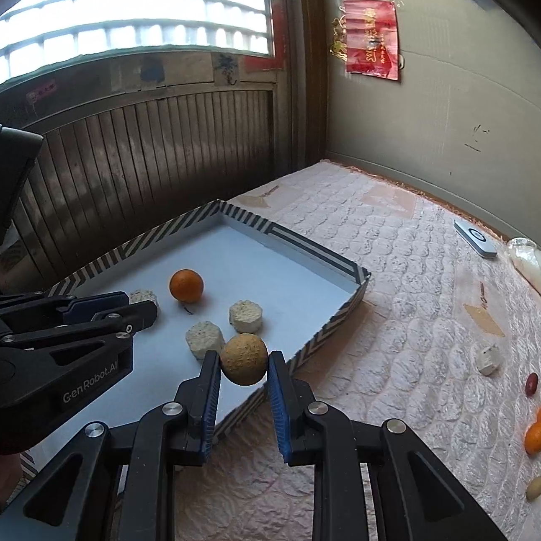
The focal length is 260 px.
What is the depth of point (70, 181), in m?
0.303
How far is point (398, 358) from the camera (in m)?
0.192
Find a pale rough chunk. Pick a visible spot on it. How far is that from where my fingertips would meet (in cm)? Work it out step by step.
Where the fingertips would meet: at (240, 365), depth ≈ 12.9 cm
Pale rough chunk: at (244, 313), depth ≈ 21.8 cm
Ahead = object depth - fingertip depth = 21.8 - 12.9 = 8.9 cm
Right of the fingertips ≈ 0.4 cm
Down from the fingertips ≈ -2.0 cm
Total distance = sqrt(ahead^2 + right^2 + down^2) = sqrt(8.9^2 + 0.4^2 + (-2.0)^2) = 9.1 cm
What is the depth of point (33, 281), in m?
0.312
